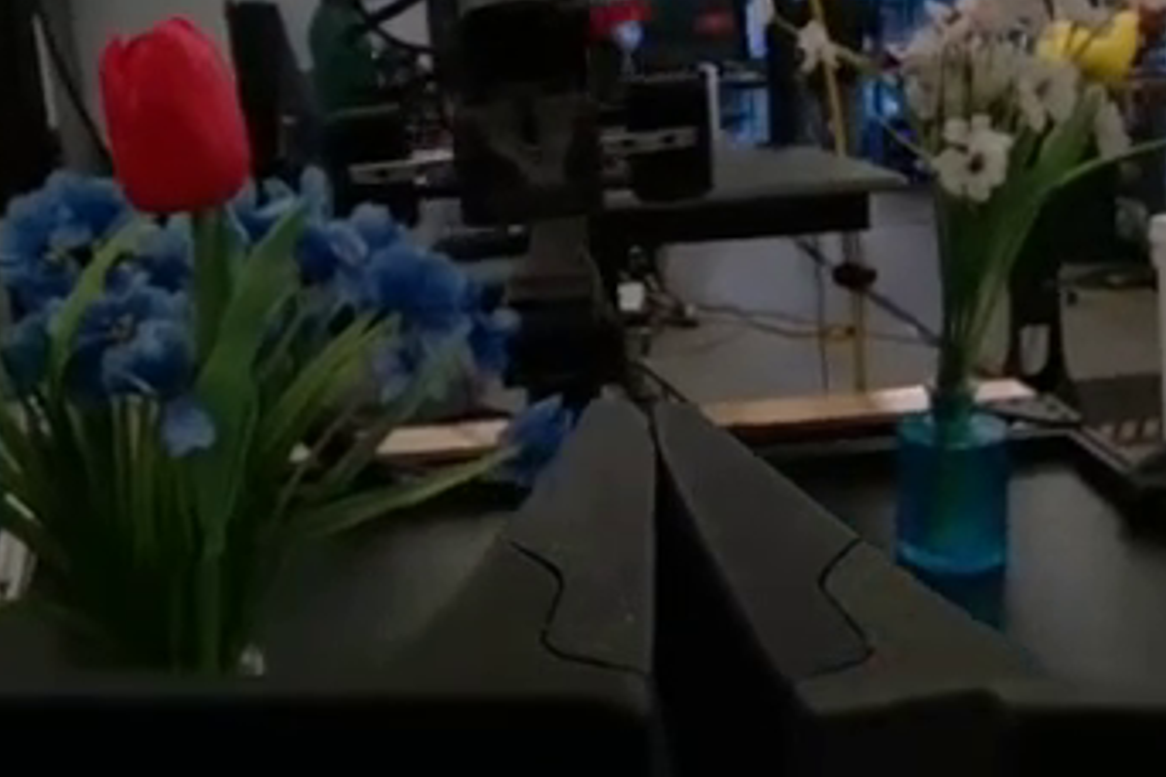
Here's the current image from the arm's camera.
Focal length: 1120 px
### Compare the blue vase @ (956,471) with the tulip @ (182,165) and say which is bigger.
the blue vase

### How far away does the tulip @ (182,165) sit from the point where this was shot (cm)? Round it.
26 cm

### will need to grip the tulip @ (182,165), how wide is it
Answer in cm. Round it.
3 cm

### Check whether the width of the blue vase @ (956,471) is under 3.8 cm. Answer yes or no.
no

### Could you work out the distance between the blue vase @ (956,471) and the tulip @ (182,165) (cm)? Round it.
52 cm

